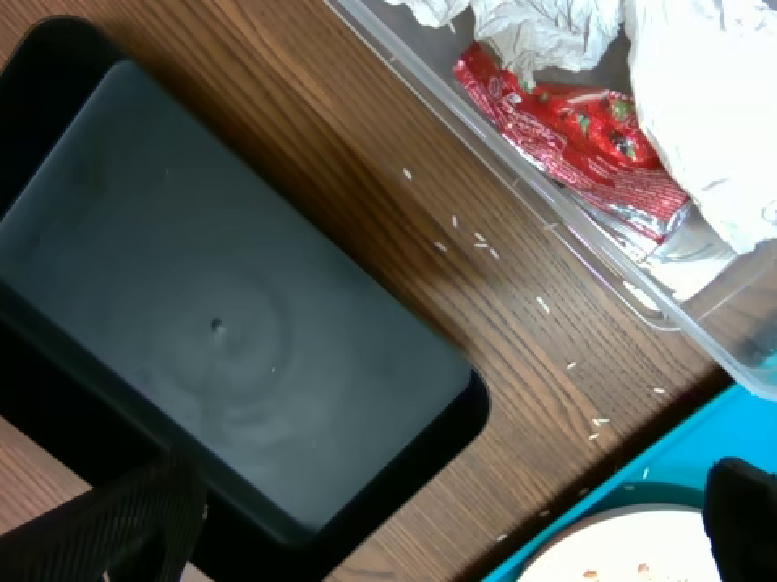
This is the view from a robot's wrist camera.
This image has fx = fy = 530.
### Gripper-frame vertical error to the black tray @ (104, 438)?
13.5 cm down

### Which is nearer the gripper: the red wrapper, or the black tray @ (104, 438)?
the red wrapper

